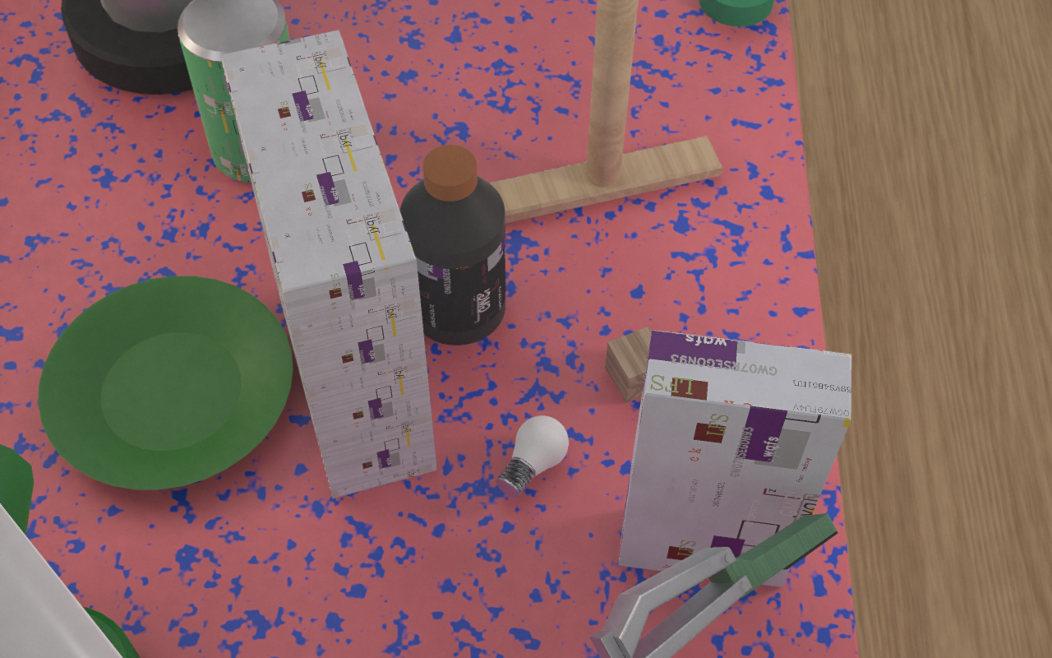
Input: From where this photo was taken, how far away is the box at [729, 445] in inches?
Output: 25.2
Input: From where this photo was taken, how far away is the bulb at [533, 453] in inches?
Output: 30.7
Input: From where this photo was taken, how far away is the bottle at [457, 247] in inches?
Output: 30.3
Input: From where this photo was taken, how far away is the plate at [165, 382] in inches?
Output: 32.6
Input: From where this photo was taken, how far away is point [280, 465] in inches?
Output: 31.6
Input: From where this photo was taken, how far away is point [1028, 72] in inches?
Output: 84.0
